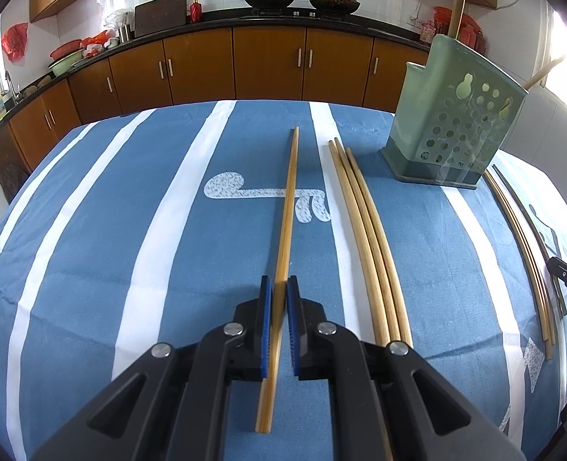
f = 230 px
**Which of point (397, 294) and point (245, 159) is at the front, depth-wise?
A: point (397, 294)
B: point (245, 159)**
A

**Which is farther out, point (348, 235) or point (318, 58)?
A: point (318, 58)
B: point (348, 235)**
A

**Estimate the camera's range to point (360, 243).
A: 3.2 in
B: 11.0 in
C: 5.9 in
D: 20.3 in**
C

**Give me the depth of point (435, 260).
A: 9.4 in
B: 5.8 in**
B

